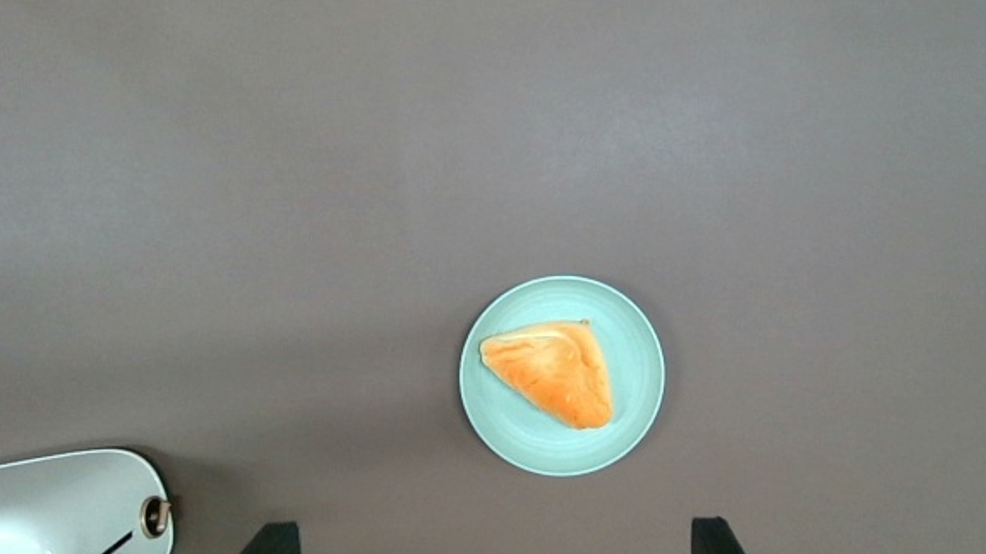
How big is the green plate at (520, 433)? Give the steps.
Real span: about 20.0 cm
Edge pixels: (460, 376), (664, 376)
Span in the image = 664 - 460 = 204 px
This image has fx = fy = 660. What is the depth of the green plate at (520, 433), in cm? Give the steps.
Depth = focal length * real span / span in the image = 660 * 20.0 / 204 = 64.7 cm
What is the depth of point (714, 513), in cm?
68.1
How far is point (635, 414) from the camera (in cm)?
65.5
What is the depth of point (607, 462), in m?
0.657
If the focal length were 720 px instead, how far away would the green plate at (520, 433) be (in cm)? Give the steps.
Depth = focal length * real span / span in the image = 720 * 20.0 / 204 = 70.6 cm
